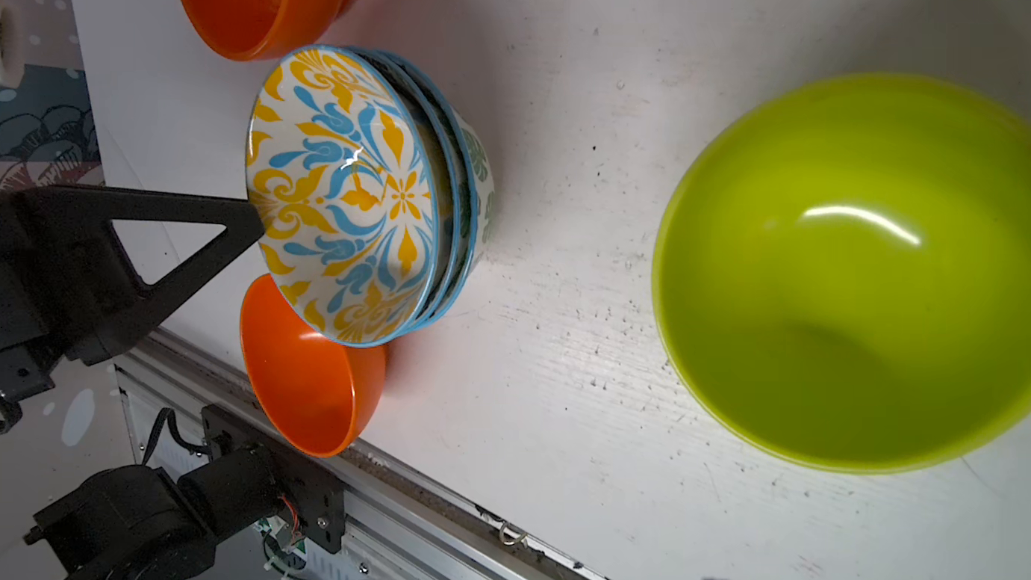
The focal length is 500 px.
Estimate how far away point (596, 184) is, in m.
0.239
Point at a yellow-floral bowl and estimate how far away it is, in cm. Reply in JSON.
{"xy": [343, 176], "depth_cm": 25.6}
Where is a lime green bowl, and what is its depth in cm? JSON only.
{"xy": [876, 258], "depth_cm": 18.0}
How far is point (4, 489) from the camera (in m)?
0.551
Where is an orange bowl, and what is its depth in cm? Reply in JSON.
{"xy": [318, 382], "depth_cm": 34.5}
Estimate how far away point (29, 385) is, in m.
0.175
